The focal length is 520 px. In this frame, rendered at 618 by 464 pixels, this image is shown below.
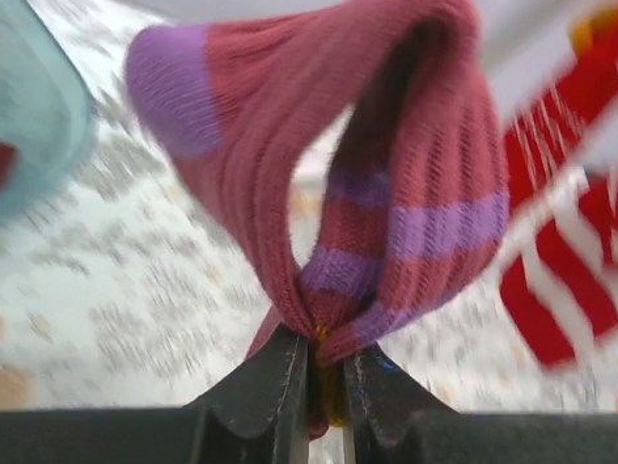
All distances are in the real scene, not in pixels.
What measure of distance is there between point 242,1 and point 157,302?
31.5 centimetres

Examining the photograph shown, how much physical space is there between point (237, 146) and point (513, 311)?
21.6cm

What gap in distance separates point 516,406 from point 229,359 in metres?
0.274

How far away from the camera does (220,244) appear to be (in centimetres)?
39.8

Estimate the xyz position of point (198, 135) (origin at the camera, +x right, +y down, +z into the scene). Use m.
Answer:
(-0.024, -0.021, 0.116)

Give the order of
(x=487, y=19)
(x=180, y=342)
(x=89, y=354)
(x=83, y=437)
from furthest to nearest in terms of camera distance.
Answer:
1. (x=487, y=19)
2. (x=180, y=342)
3. (x=89, y=354)
4. (x=83, y=437)

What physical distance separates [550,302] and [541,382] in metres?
0.280

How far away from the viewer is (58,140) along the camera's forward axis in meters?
0.380

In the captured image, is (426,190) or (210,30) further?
(210,30)

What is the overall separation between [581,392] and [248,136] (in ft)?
1.736

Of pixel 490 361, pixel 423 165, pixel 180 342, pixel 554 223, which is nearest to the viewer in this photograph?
pixel 423 165

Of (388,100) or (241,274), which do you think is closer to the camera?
(388,100)

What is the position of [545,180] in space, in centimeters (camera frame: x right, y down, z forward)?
(13.3, -2.9, 28.4)

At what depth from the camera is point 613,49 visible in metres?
0.248

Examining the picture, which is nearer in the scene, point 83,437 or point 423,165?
point 83,437

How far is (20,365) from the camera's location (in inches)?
11.56

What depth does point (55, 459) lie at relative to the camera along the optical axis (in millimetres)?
32

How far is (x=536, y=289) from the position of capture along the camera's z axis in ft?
0.846

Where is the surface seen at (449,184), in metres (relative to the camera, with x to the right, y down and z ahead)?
(0.027, -0.009, 0.100)

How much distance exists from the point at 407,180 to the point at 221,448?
66mm

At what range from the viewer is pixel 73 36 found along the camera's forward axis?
0.439 metres

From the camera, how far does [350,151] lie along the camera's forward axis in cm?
10.7

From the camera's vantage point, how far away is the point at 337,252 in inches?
4.12
